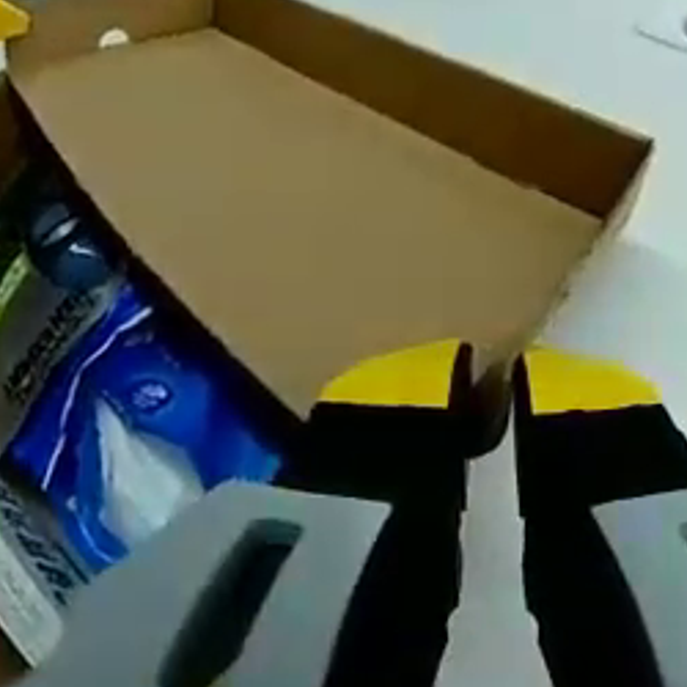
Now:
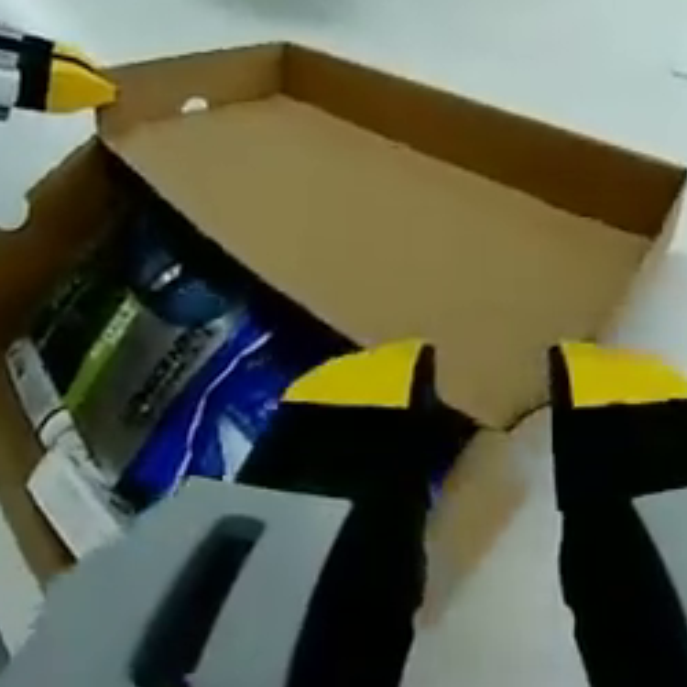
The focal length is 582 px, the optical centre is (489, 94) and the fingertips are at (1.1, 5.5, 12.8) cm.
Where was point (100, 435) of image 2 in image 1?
out of view
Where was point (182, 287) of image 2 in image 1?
[74, 244]
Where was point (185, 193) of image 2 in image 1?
[74, 142]
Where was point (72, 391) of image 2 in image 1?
out of view
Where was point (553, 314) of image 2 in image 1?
[490, 297]
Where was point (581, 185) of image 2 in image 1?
[531, 150]
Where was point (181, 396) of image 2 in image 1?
[58, 371]
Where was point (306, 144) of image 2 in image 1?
[233, 86]
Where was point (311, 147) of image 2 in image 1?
[238, 89]
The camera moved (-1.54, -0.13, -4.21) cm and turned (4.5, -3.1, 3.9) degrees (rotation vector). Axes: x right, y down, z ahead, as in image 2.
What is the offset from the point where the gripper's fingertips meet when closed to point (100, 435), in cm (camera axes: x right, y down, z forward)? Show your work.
In image 1: out of view, so can't triangulate
Depth by eye ≈ 18.9 cm
Right of the camera ≈ -18.0 cm
Down from the camera ≈ 15.8 cm
From the fingertips = (right, down, depth) − fingertips = (-18.0, 15.8, 18.9) − (1.1, 5.5, 12.8) = (-19.1, 10.3, 6.1) cm
Between the fingers? no
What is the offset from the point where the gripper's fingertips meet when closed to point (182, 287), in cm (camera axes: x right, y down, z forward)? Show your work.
In image 1: (74, 244)
Lens distortion: too large to triangulate
Depth by eye ≈ 24.4 cm
Right of the camera ≈ -14.9 cm
Down from the camera ≈ 9.4 cm
From the fingertips = (right, down, depth) − fingertips = (-14.9, 9.4, 24.4) − (1.1, 5.5, 12.8) = (-16.0, 3.9, 11.6) cm
Between the fingers? no
